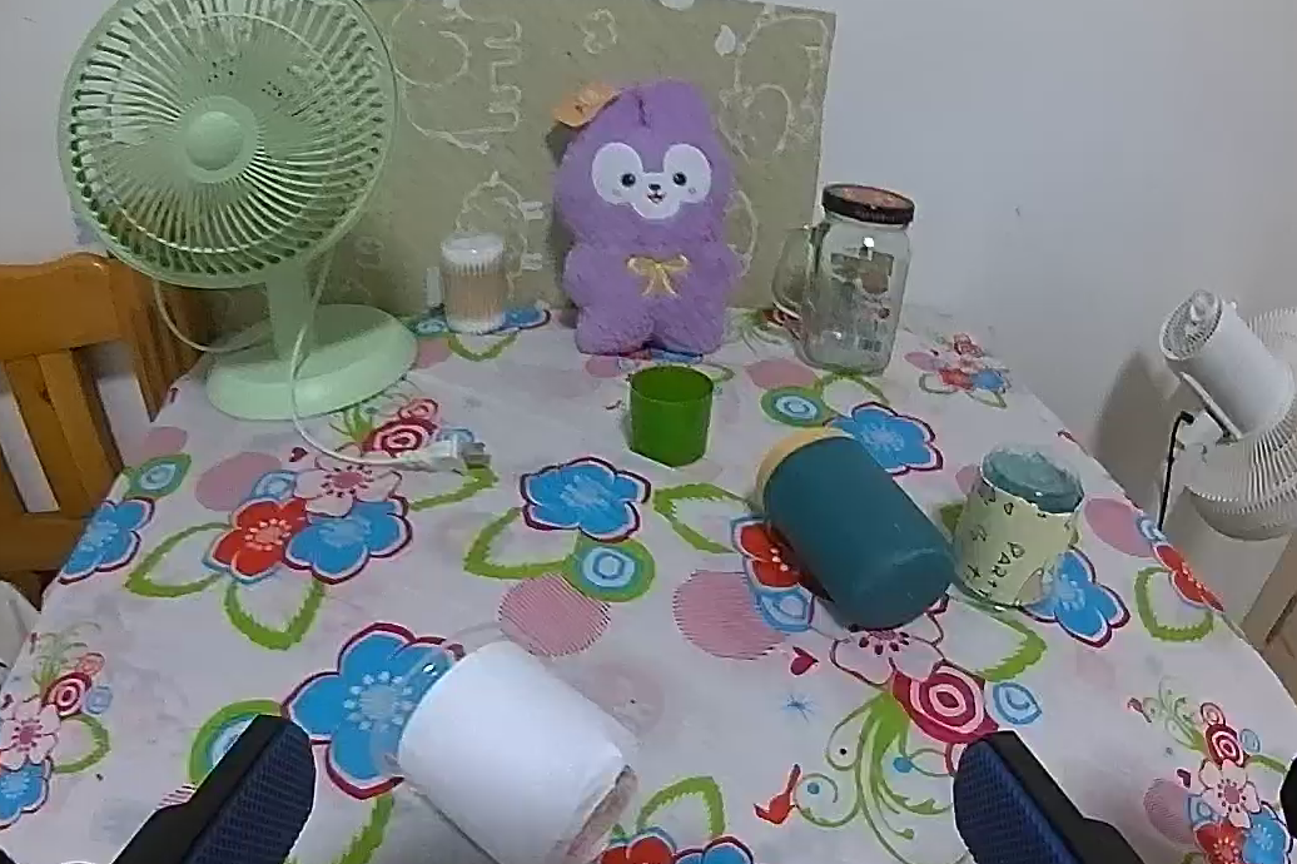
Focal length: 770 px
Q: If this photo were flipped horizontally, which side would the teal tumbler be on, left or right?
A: left
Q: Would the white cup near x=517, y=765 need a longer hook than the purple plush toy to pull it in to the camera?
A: no
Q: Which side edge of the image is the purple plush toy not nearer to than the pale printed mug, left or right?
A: right
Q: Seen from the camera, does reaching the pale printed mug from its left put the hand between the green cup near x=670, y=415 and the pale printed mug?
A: yes
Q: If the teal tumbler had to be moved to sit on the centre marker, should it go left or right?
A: left
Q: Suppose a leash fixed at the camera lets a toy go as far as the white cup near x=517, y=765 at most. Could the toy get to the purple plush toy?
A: no
